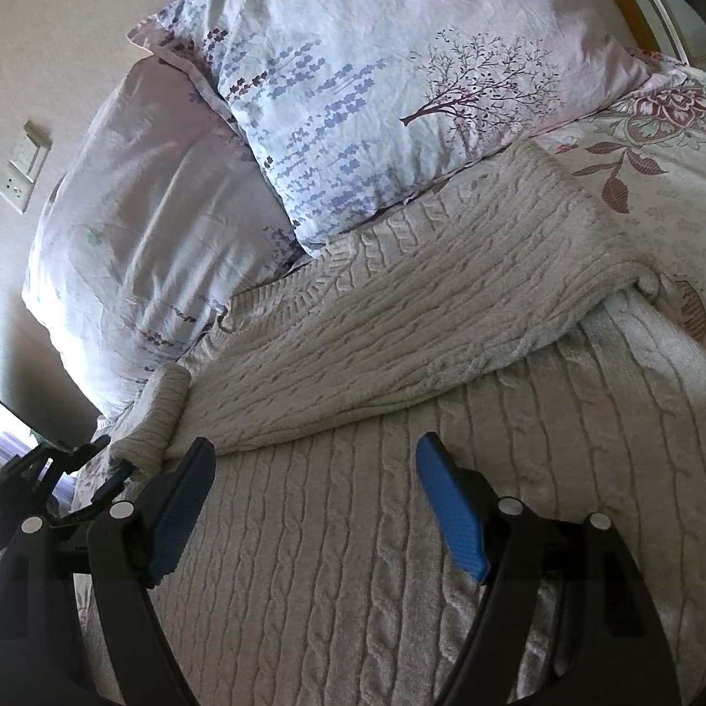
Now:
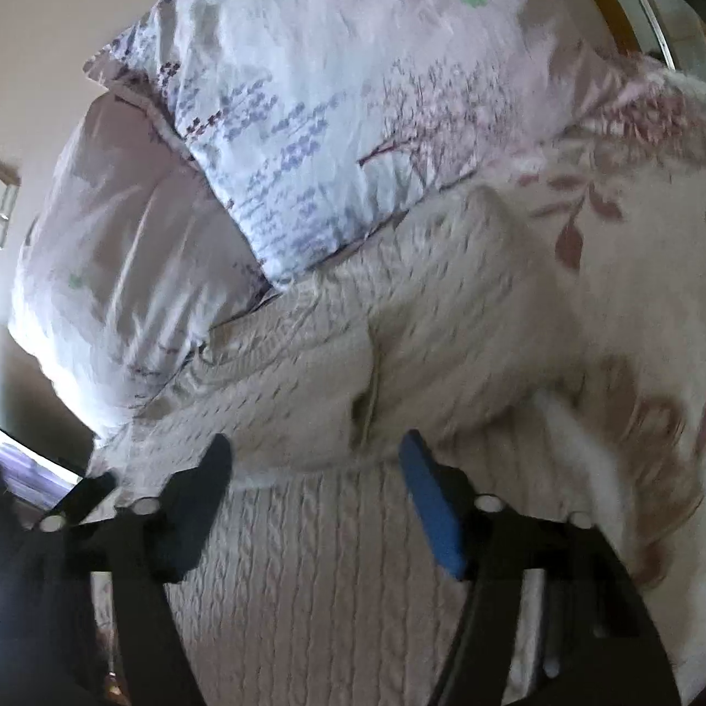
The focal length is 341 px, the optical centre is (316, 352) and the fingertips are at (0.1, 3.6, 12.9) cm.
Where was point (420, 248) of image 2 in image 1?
[466, 198]
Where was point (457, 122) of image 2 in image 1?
[499, 89]
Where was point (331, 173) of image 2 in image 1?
[375, 130]
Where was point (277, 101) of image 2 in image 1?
[324, 62]
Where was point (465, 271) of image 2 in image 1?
[517, 206]
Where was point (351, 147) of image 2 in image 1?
[397, 106]
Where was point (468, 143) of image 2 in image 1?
[510, 109]
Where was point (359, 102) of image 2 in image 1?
[405, 65]
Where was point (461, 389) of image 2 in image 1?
[531, 305]
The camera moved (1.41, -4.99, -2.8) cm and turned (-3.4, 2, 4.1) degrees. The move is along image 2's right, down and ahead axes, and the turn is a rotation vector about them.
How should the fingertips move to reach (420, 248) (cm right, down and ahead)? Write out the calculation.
Match in image 1: (466, 198)
Lens distortion: too large to triangulate
Depth by eye ≈ 22.2 cm
Right of the camera ≈ 7.3 cm
Down from the camera ≈ -7.2 cm
From the fingertips = (right, down, depth) - fingertips = (7.3, -7.2, 22.2) - (0.1, 3.6, 12.9) = (7.2, -10.8, 9.3) cm
Between the fingers? no
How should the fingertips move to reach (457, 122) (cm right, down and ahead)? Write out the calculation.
Match in image 1: (499, 89)
Lens distortion: too large to triangulate
Depth by eye ≈ 18.8 cm
Right of the camera ≈ 10.1 cm
Down from the camera ≈ -16.5 cm
From the fingertips = (right, down, depth) - fingertips = (10.1, -16.5, 18.8) - (0.1, 3.6, 12.9) = (10.0, -20.1, 5.9) cm
Between the fingers? no
